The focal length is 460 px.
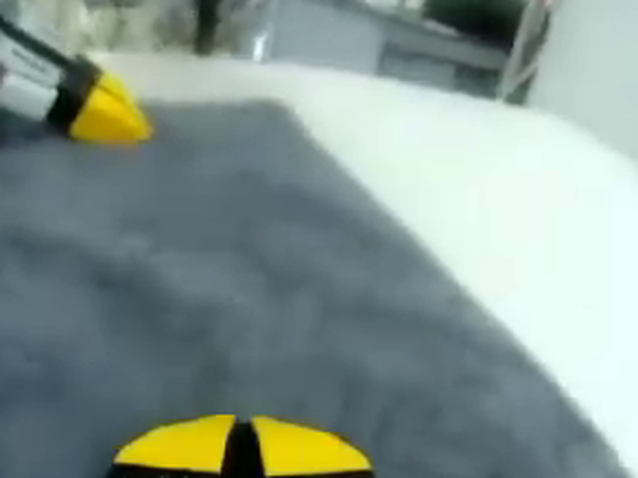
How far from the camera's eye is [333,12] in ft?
7.155

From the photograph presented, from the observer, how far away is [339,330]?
7.51 inches

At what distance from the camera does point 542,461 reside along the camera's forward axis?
0.508 ft

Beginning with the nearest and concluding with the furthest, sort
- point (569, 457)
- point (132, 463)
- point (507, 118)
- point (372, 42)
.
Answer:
1. point (132, 463)
2. point (569, 457)
3. point (507, 118)
4. point (372, 42)

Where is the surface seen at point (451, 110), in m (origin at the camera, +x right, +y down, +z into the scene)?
(0.196, -0.180, 0.632)

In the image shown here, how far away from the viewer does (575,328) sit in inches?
9.62

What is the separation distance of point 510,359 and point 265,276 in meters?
0.124

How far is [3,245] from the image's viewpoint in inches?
6.51

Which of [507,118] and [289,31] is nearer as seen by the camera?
[507,118]

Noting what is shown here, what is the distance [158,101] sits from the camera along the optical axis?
355 millimetres

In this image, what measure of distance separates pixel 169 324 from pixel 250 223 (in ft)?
0.280

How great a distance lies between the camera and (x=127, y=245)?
0.194 metres

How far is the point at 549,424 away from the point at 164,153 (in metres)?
0.263

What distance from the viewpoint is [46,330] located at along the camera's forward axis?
141mm

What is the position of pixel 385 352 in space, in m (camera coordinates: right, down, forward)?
(0.029, 0.047, 0.187)

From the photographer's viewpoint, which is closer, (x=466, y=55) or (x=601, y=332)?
(x=601, y=332)

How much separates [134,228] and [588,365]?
0.250m

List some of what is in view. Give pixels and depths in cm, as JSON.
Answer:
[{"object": "table", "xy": [595, 252], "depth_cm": 35.3}, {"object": "towel", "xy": [3, 295], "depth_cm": 14.5}]
